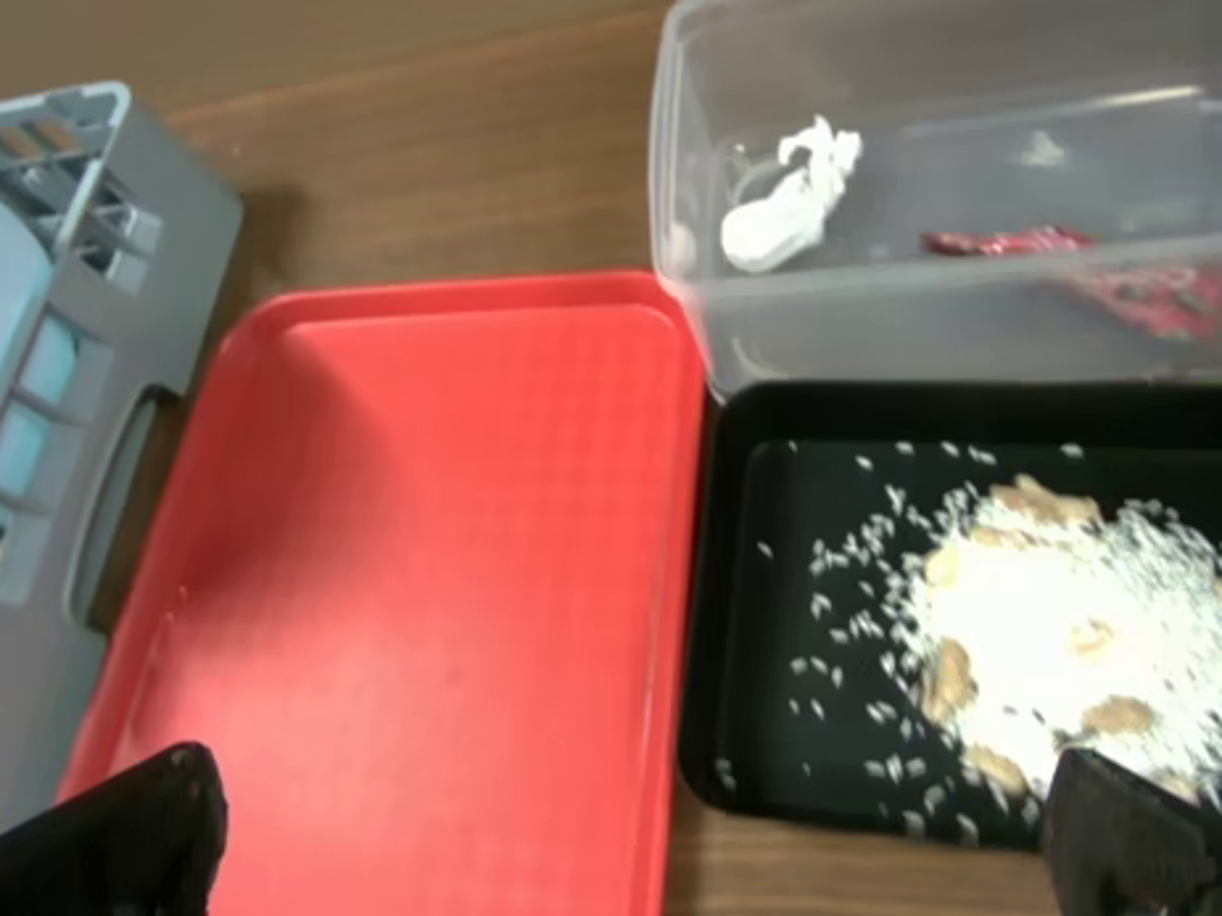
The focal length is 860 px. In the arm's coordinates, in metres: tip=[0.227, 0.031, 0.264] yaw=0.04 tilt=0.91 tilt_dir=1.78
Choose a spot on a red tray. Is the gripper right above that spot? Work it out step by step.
Red tray: pixel (405, 621)
Where the gripper would land: (780, 867)
Offset right in the image ≈ -0.175 m
Offset up in the image ≈ 0.109 m
Image right, in the arm's axes = (cos(yaw), sin(yaw)) = (cos(0.04), sin(0.04)) = (0.999, 0.040)
Image up, in the arm's axes = (-sin(yaw), cos(yaw)) = (-0.040, 0.999)
Move = offset right * image right + offset up * image up = -0.175 * (0.999, 0.040) + 0.109 * (-0.040, 0.999) = (-0.179, 0.102) m
New position = tip + move = (0.227, 0.031) + (-0.179, 0.102) = (0.048, 0.133) m
Length of the move = sqrt((-0.179)^2 + 0.102^2) = 0.206 m
Lined up (within 0.02 m)? 0.206 >= 0.02, so no
